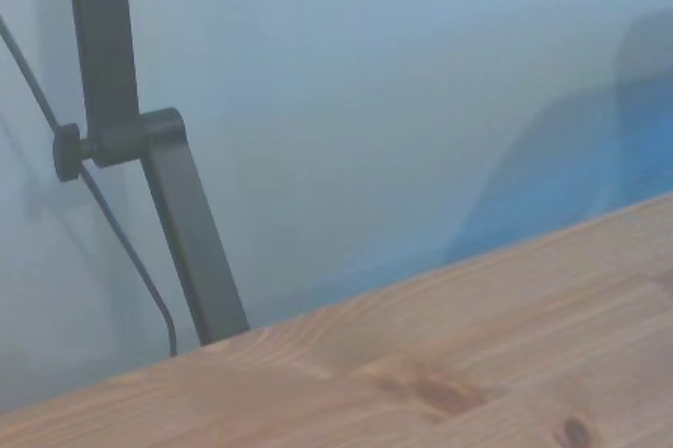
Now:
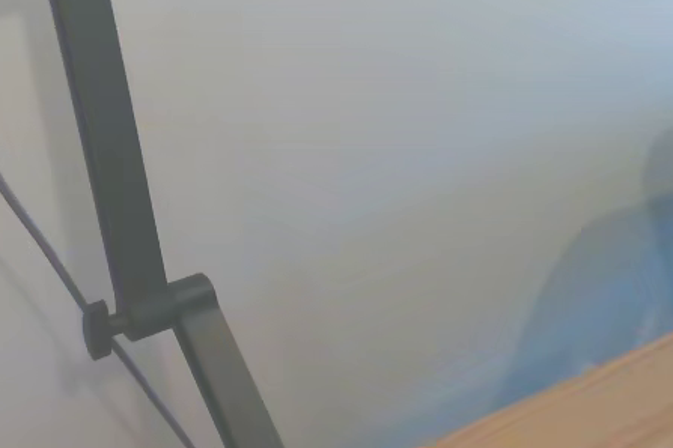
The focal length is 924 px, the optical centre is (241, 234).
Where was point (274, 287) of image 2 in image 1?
[242, 134]
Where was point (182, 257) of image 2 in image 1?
[155, 95]
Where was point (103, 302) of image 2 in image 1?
[75, 125]
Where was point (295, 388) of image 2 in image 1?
[252, 233]
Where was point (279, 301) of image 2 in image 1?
[245, 148]
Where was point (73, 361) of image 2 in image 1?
[40, 184]
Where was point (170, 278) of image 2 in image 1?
[143, 110]
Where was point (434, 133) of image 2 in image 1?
out of view
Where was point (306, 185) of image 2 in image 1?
[285, 35]
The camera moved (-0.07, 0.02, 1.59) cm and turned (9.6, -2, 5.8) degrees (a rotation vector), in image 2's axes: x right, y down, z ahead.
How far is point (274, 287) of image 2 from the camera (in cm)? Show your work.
Match in image 1: (242, 134)
Lens distortion: small
Without the rotation = (242, 134) rotated by (-9.6, 2, -5.8) degrees = (272, 288)
Disparity in x = 272 - 274 = -2 px, too small to triangulate
Depth ~ 78.3 cm
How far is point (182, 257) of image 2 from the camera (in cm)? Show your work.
Match in image 1: (155, 95)
Lens distortion: small
Without the rotation = (155, 95) rotated by (-9.6, 2, -5.8) degrees = (183, 258)
Disparity in x = 183 - 182 = 1 px, too small to triangulate
Depth ~ 71.8 cm
